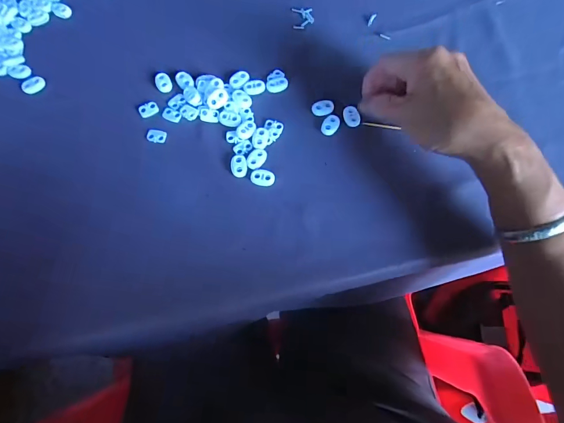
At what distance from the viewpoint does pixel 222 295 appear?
0.309 metres

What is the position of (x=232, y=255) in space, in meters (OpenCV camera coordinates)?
(-0.045, 0.041, 0.310)

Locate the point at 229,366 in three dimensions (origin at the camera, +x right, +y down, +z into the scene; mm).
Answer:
(-58, 174, 380)

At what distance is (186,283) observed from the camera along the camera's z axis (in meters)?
0.322

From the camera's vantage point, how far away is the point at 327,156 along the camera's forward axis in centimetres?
33.1

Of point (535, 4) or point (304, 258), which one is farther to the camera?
point (535, 4)

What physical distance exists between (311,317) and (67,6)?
46.3 centimetres

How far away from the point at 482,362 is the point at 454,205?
14.9 centimetres

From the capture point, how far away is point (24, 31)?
0.380 metres

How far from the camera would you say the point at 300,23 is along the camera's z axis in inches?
14.99

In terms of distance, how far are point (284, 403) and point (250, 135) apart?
295 mm

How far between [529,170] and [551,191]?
2.0 cm

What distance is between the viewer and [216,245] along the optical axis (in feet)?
1.039

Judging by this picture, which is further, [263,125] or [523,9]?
[523,9]

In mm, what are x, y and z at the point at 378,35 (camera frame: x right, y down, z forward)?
(105, -193, 372)

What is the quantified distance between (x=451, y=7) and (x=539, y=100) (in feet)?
0.469

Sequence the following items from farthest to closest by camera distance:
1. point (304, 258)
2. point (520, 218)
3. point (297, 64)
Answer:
point (297, 64) > point (304, 258) > point (520, 218)

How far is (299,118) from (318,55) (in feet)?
0.257

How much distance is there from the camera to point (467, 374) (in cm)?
33.8

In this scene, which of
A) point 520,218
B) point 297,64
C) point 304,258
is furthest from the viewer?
point 297,64

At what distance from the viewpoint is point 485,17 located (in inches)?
14.94

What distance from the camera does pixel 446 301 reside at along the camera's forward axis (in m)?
0.759
